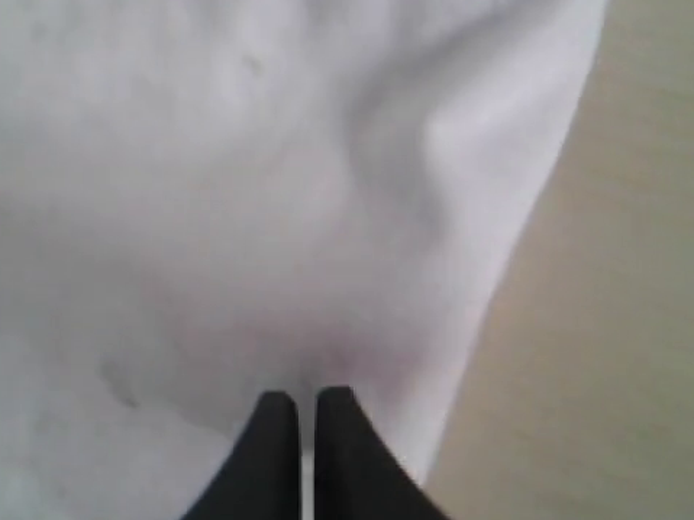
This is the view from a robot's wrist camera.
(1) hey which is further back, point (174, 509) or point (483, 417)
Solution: point (174, 509)
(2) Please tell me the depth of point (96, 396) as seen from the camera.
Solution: 0.18 m
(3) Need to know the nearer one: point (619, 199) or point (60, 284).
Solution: point (619, 199)
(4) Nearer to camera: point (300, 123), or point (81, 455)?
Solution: point (300, 123)
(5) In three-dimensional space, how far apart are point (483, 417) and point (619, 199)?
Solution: 0.05 m
